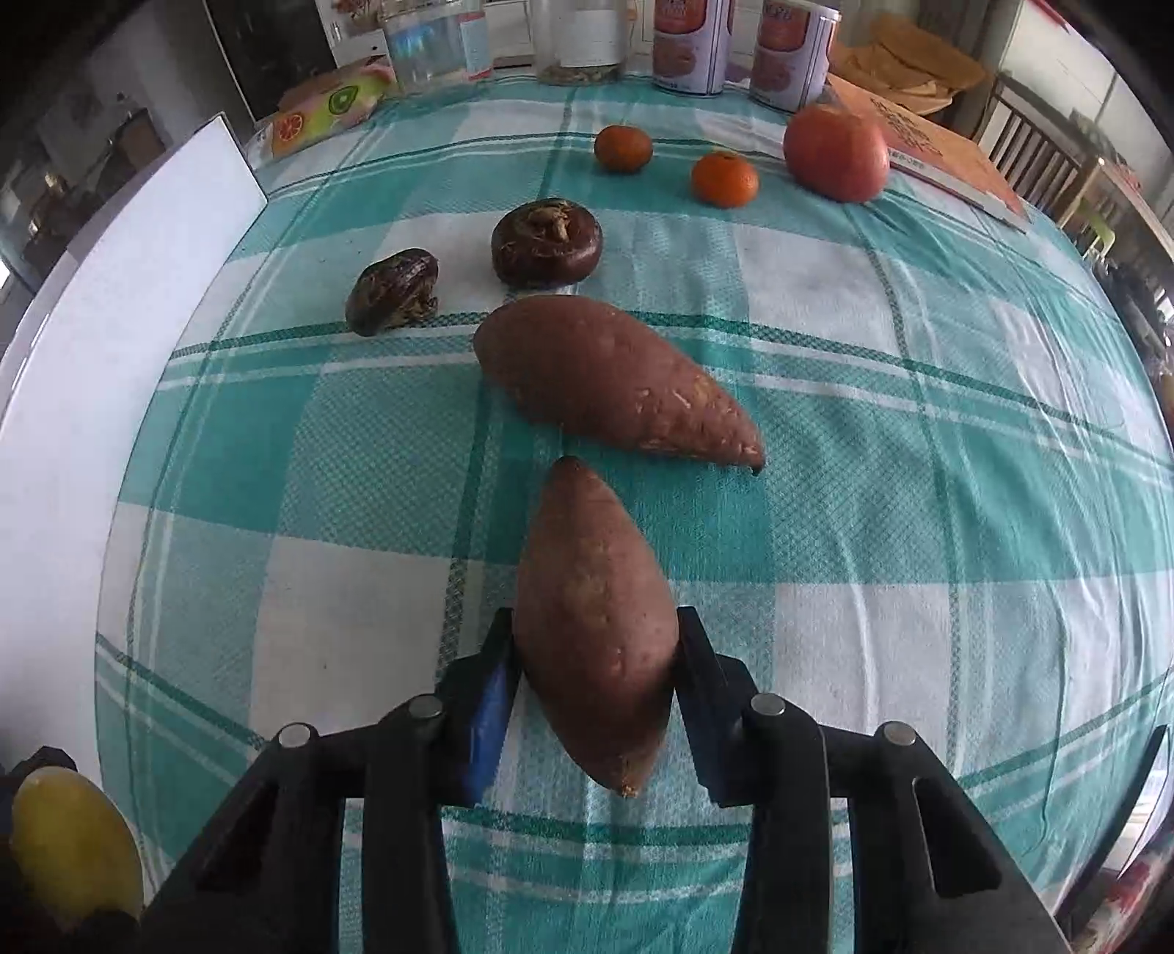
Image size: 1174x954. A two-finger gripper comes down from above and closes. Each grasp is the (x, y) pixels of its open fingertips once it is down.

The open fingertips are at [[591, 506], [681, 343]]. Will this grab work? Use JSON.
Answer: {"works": true}

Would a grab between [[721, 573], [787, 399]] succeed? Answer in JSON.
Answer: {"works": false, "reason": "slips"}

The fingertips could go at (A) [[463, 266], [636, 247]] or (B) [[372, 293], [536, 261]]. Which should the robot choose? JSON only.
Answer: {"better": "A", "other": "finger_hits_object"}

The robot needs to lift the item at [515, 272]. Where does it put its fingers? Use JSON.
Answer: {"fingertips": [[470, 268], [629, 246]]}

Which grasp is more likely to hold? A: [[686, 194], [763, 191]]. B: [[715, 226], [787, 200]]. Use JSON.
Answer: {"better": "A", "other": "slips"}

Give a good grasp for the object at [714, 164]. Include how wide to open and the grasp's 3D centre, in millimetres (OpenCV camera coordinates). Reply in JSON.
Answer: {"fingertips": [[682, 203], [762, 182]], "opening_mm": 60, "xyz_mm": [68, -164, 187]}

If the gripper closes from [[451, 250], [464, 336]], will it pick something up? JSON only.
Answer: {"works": false, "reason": "slips"}

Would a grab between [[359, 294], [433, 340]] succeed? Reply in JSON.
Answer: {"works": true}

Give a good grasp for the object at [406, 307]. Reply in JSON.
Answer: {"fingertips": [[336, 335], [464, 280]]}

